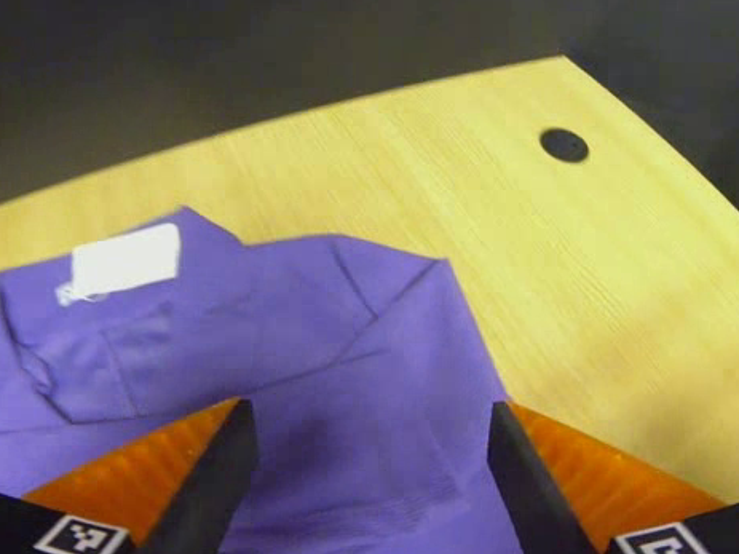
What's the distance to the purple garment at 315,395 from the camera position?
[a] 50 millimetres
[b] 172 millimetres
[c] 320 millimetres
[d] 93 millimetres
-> [c] 320 millimetres
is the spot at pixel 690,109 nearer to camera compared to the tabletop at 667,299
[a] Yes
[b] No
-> [b] No
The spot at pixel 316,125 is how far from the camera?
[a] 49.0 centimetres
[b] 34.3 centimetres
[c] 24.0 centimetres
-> [a] 49.0 centimetres
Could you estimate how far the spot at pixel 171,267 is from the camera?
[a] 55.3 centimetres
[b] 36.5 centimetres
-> [b] 36.5 centimetres
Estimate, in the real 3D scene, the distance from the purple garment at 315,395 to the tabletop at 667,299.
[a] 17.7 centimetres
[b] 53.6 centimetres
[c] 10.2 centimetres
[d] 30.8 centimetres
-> [d] 30.8 centimetres
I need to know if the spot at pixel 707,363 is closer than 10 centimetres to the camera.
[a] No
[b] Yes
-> [a] No
